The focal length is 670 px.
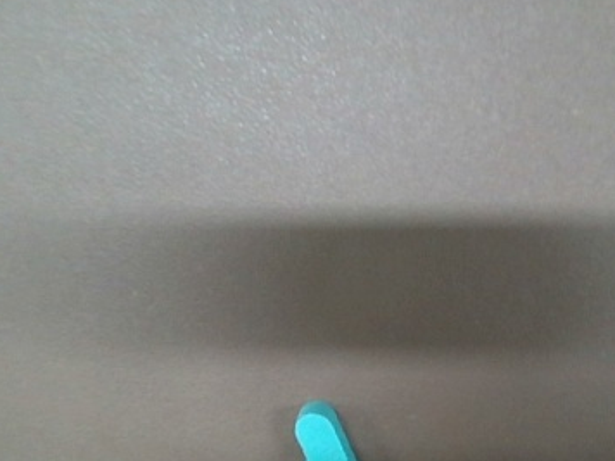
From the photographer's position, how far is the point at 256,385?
0.15 metres

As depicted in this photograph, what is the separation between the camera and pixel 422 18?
0.14 metres

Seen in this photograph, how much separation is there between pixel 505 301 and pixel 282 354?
5.1 cm

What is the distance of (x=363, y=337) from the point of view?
0.488ft

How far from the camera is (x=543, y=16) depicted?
13.9 cm

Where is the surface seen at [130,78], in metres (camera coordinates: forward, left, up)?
(0.149, 0.037, 0.032)

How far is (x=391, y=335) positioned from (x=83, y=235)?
0.07m

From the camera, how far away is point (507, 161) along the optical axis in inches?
5.60

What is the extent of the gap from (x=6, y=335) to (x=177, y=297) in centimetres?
4.0

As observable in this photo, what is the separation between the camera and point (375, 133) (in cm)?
14.4

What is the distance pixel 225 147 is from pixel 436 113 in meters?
0.05

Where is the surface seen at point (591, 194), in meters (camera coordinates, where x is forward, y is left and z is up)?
(0.141, -0.062, 0.008)

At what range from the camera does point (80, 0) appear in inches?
5.83

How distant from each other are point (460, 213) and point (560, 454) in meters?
0.06

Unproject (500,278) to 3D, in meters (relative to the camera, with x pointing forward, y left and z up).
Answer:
(0.144, -0.043, -0.011)

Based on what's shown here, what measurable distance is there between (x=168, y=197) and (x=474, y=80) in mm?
71

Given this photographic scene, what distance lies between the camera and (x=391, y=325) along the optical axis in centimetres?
14.8

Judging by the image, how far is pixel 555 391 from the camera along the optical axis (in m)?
0.14
